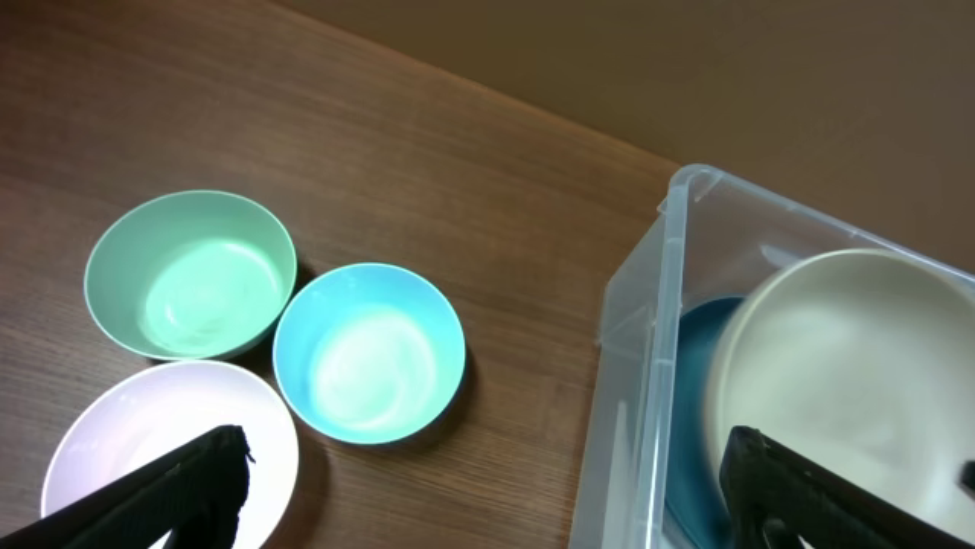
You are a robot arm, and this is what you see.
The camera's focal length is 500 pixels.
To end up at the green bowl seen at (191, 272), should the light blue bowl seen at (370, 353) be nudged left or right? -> left
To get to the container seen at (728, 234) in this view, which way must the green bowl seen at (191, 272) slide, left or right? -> right
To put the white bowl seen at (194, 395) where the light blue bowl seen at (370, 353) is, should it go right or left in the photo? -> right
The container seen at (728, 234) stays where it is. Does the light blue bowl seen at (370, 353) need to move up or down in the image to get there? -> up
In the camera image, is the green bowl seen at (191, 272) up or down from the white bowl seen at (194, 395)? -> up
